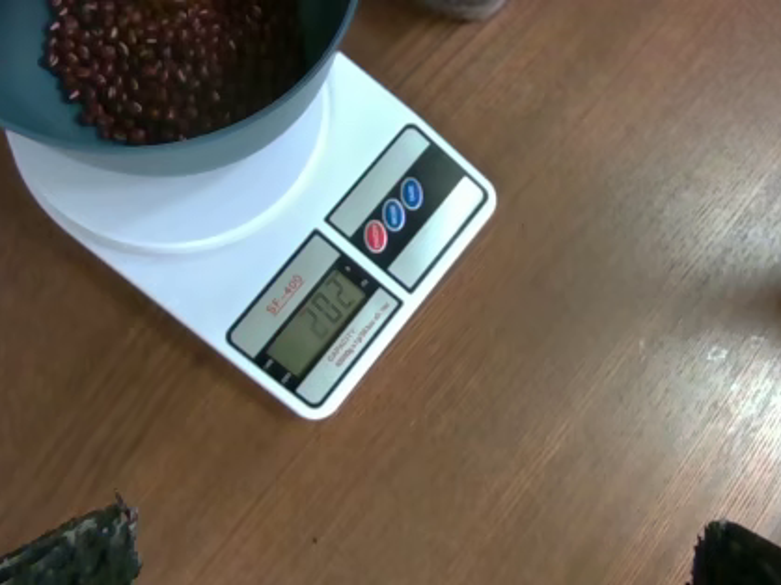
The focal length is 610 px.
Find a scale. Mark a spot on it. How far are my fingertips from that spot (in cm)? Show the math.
Where the fingertips would meet: at (420, 551), depth: about 9.5 cm
Scale: at (289, 248), depth: about 28.9 cm
Ahead = object depth - fingertip depth = 28.9 - 9.5 = 19.4 cm
Right of the fingertips: about -6.4 cm
Down from the fingertips: about -7.6 cm
Total distance = sqrt(ahead^2 + right^2 + down^2) = sqrt(19.4^2 + (-6.4)^2 + (-7.6)^2) = 21.8 cm
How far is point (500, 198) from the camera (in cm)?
33.1
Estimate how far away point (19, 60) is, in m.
0.255
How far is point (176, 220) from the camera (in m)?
0.267
